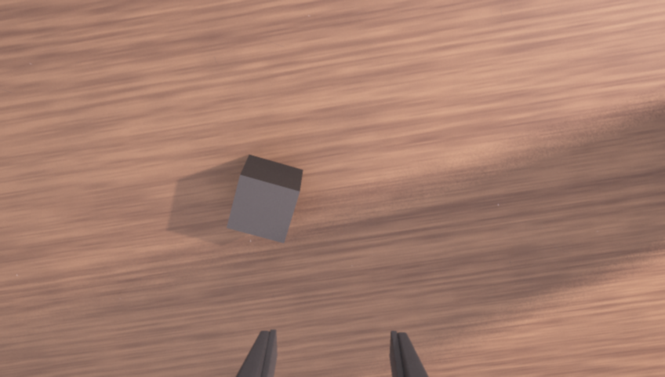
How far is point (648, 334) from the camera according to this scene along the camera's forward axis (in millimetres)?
446

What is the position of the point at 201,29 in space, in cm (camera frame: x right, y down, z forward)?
(-8.7, -10.6, 34.9)

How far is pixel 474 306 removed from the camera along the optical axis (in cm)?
43.5

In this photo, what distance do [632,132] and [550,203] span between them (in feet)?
0.25

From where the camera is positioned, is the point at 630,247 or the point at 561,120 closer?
the point at 561,120

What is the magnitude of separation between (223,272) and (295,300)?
6.3 cm

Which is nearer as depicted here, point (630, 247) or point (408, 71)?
point (408, 71)

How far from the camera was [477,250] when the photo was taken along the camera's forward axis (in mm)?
414

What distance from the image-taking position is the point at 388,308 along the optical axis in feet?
1.43

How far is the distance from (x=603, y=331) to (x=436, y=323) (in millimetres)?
143

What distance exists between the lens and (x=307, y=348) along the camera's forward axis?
17.77 inches

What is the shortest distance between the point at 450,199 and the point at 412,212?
1.18 inches

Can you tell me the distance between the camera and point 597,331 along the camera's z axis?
0.45 metres

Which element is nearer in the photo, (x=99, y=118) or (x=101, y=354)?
(x=99, y=118)

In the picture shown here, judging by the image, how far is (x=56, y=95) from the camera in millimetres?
366

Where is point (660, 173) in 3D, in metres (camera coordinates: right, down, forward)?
(0.244, -0.011, 0.389)

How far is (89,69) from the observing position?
1.177 feet

